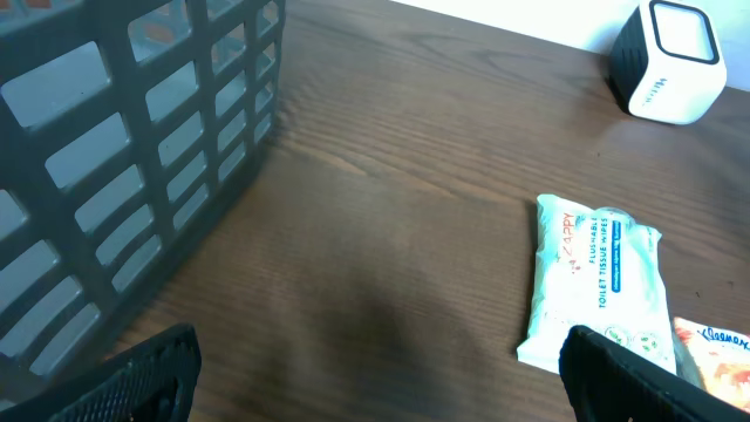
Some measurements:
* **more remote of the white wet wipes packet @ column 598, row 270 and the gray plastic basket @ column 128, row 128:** the white wet wipes packet
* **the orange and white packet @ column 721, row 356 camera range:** 0.210 m
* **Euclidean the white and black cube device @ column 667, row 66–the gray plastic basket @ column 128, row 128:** 0.475 m
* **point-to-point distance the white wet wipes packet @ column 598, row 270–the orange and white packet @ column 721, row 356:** 0.076 m
